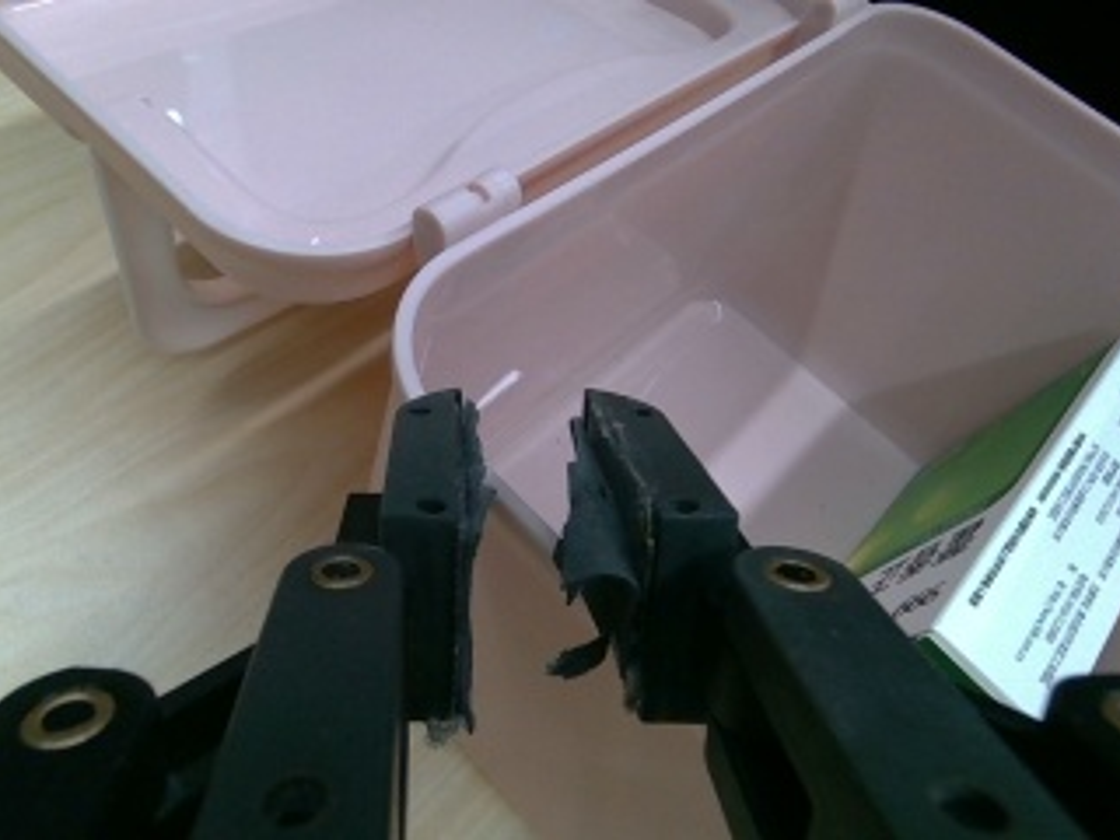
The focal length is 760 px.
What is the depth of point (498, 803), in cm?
20.3
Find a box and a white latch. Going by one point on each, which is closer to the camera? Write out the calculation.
Box: pixel (1002, 554), depth ≈ 16.1 cm
White latch: pixel (467, 208), depth ≈ 13.1 cm
Depths: 13.1 < 16.1
Answer: white latch
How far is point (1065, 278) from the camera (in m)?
0.225
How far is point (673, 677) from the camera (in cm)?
8.0
